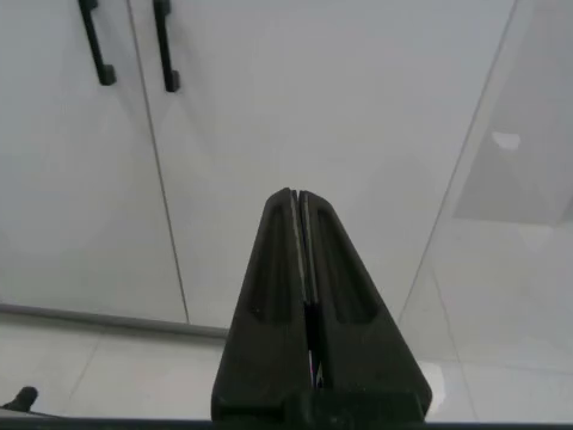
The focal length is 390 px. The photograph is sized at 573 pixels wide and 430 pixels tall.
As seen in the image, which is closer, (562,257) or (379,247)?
(379,247)

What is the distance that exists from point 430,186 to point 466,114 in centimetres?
10.5

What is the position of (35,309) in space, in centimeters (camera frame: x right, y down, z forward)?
(-52.6, 19.9, 78.4)

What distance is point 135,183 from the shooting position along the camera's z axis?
0.547 m

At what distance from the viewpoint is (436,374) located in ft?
2.647

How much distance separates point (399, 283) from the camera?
2.131ft

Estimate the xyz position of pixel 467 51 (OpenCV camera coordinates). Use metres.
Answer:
(0.190, -0.172, 0.418)

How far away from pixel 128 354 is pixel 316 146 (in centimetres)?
61.5

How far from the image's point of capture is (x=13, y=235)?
630mm

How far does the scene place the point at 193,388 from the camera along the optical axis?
755mm

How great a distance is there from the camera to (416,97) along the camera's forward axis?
453 mm

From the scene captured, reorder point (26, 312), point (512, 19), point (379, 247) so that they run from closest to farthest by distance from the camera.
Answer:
point (512, 19), point (379, 247), point (26, 312)

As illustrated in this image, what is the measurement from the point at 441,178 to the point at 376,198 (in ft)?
0.282

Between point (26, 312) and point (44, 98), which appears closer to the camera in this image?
point (44, 98)

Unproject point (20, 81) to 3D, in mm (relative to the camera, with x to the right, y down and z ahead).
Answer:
(-327, -164, 460)

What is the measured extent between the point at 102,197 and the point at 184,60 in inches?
9.96

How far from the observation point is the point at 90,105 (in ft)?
1.560

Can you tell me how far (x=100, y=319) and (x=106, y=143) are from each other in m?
0.476

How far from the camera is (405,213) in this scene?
55.8 cm

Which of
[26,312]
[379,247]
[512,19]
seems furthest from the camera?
[26,312]

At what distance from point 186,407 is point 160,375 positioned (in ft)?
0.297

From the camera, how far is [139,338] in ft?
2.730
